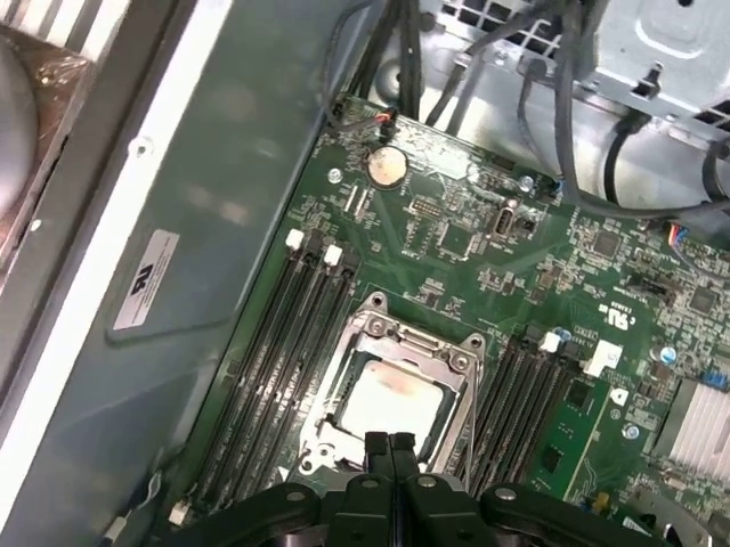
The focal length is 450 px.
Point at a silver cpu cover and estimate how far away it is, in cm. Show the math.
Location: (396, 378)
Edges: (325, 376), (460, 431)
Size in the image = √((460 - 325)² + (431 - 376)²) = 146 px
Actual size ≈ 7.5 cm
Distance from the camera = focal length · actual size / size in the image = 450 · 7.5 / 146 = 23.1 cm
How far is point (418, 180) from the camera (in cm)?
23.9
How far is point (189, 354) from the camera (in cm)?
19.2
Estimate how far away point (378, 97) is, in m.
0.258
